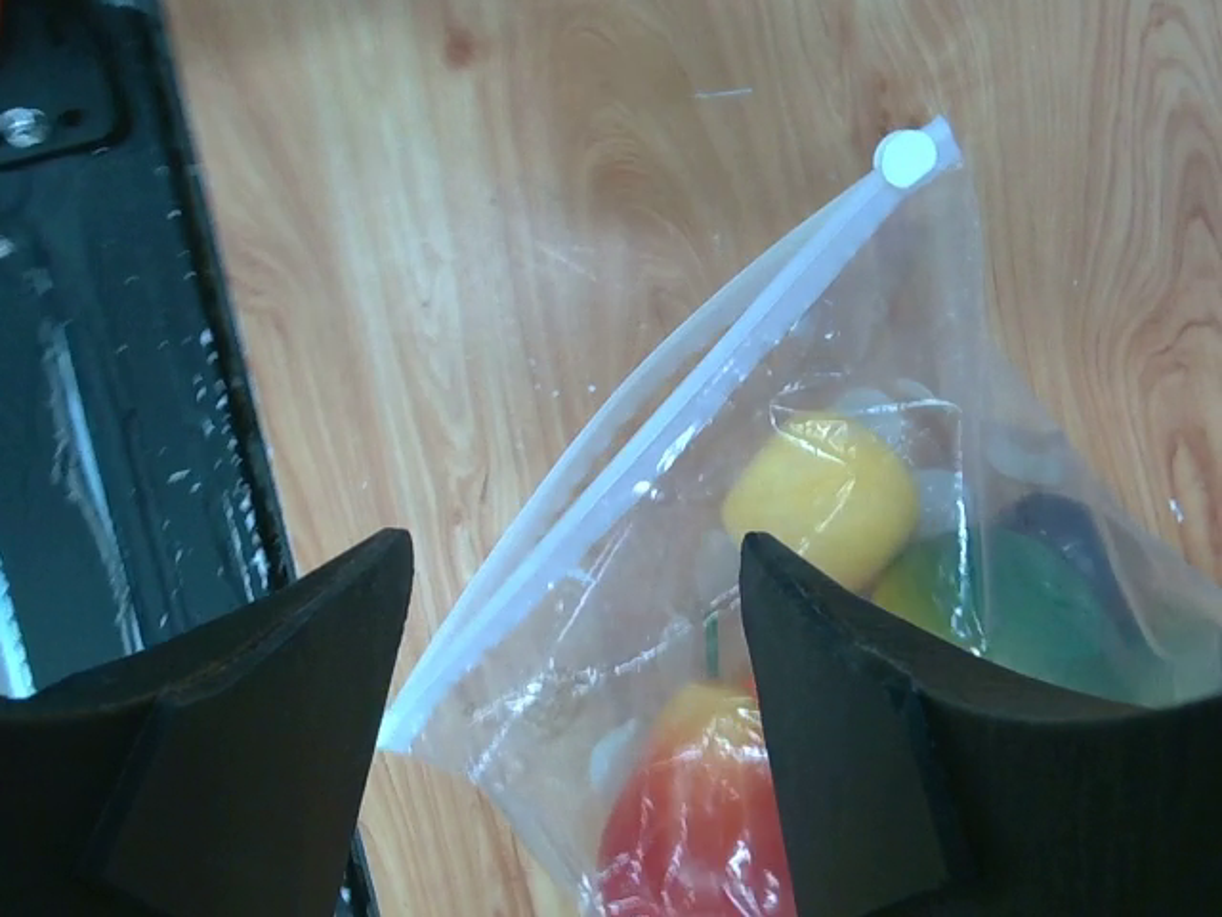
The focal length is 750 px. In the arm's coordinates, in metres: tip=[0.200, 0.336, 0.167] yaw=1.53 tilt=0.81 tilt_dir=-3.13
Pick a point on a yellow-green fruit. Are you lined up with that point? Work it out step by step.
Yellow-green fruit: at (833, 507)
Spot straight below the gripper: (611, 481)
Gap right in the image ≈ 0.077 m
Gap up in the image ≈ -0.004 m
Image right, in the arm's axes = (cos(yaw), sin(yaw)) = (cos(1.53), sin(1.53)) = (0.041, 0.999)
Image up, in the arm's axes = (-sin(yaw), cos(yaw)) = (-0.999, 0.041)
Move = gap right × image right + gap up × image up = 0.077 × (0.041, 0.999) + (-0.004) × (-0.999, 0.041) = (0.007, 0.077) m
Target = tip + move = (0.200, 0.336) + (0.007, 0.077) = (0.207, 0.413) m
Length of the move = √(0.007² + 0.077²) = 0.077 m
Lined up (within 0.02 m)? 0.077 ≥ 0.02, so no
